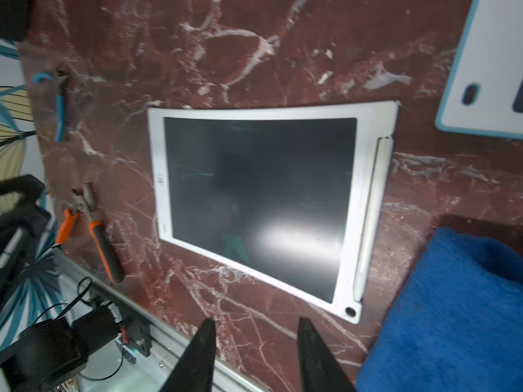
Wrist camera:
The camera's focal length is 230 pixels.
[INFO] sideways offset of the blue cloth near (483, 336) from fingertips: right: 12.4 cm
[INFO] approach-axis distance from the gripper tips to the blue cloth: 1.9 cm
[INFO] Camera frame vertical offset sign from the gripper axis for the blue cloth: down
